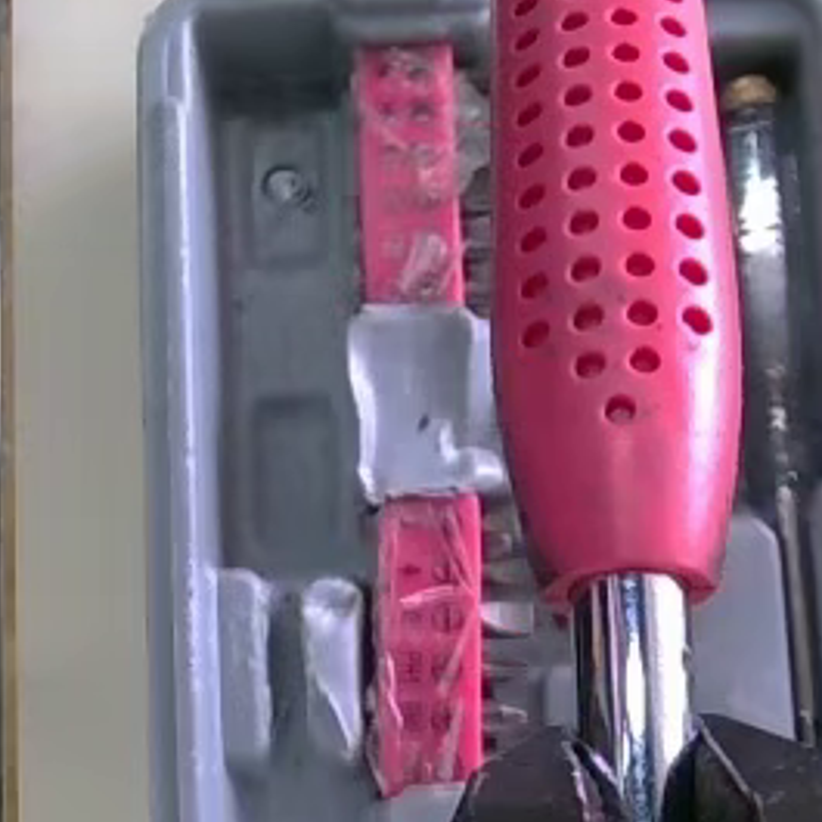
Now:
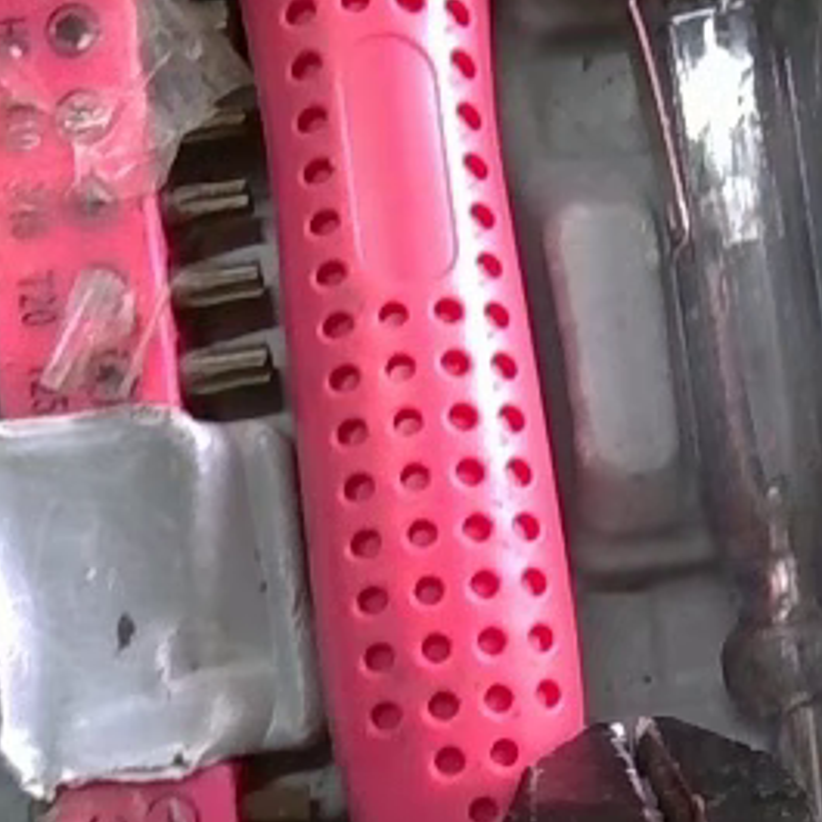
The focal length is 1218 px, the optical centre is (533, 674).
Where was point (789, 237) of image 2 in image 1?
[789, 245]
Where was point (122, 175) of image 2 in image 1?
[442, 186]
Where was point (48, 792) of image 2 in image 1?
[379, 501]
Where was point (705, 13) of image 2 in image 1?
[749, 128]
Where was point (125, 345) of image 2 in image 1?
[439, 272]
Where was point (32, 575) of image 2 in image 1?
[380, 387]
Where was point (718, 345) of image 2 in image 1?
[750, 298]
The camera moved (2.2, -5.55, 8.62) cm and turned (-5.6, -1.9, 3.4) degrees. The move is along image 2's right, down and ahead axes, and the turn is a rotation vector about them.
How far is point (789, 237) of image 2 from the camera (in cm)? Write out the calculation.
Same point in image 1: (789, 245)
Lens distortion: small
Corrected for the turn = (789, 245) rotated by (5.6, 1.9, -3.4) degrees = (812, 86)
Parallax in y = 86 - 237 = -151 px
Pixels from centre = 86 - 674 = -588 px
Depth = (focal length * move down - pixels from centre * move ahead) / parallax = (1218 * (-5.55) - (-588) * 8.62) / (-151) = (-6759.9 - (-5068.56)) / (-151) = -1691.34 / (-151) = 11.2 cm
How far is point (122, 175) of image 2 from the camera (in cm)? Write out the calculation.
Same point in image 1: (442, 186)
Lens distortion: small
Corrected for the turn = (442, 186) rotated by (5.6, 1.9, -3.4) degrees = (446, 49)
Parallax in x = 446 - 122 = 324 px
Pixels from centre = 446 - 533 = -87 px
Depth = (focal length * move right - pixels from centre * move ahead) / parallax = (1218 * 2.2 - (-87) * 8.62) / 324 = (2679.6 - (-749.94)) / 324 = 3429.54 / 324 = 10.6 cm
